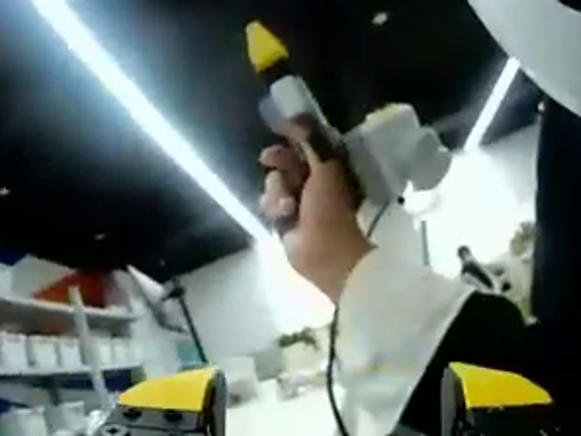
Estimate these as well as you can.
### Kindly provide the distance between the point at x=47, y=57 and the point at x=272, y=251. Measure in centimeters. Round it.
449 cm

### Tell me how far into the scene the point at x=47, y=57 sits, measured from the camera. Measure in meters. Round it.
2.13 m

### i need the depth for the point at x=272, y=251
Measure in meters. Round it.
6.19 m

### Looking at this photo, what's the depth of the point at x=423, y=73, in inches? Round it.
143 in

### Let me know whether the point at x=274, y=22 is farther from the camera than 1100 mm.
yep

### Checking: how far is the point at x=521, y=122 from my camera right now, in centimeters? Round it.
579 cm

